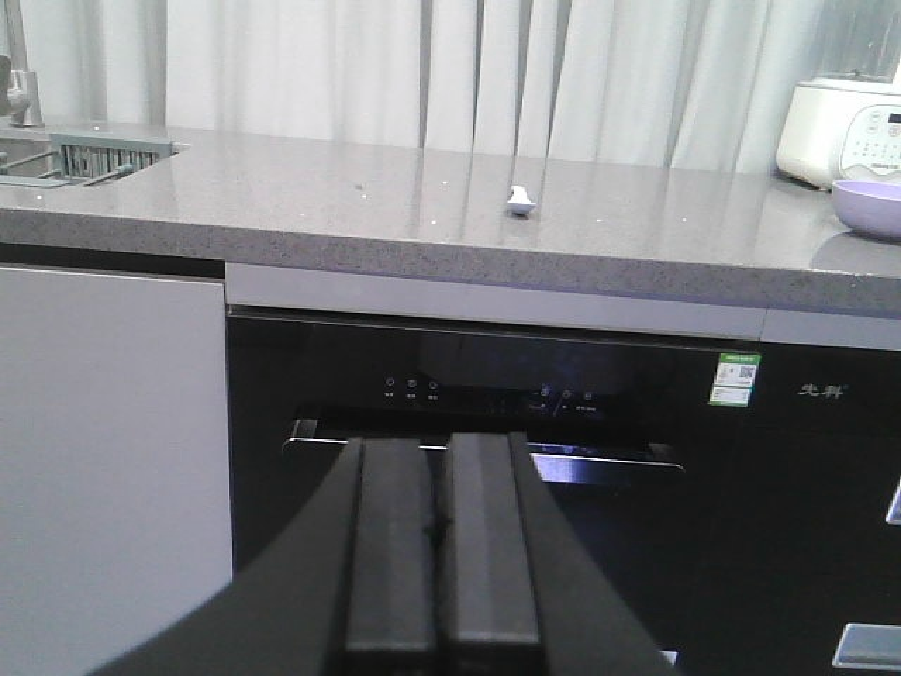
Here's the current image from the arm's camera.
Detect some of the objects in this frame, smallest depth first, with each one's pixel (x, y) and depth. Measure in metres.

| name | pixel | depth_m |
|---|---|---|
| black oven | [628, 434] | 0.818 |
| purple bowl | [870, 209] | 0.862 |
| small white object | [518, 203] | 0.863 |
| white rice cooker | [834, 130] | 1.152 |

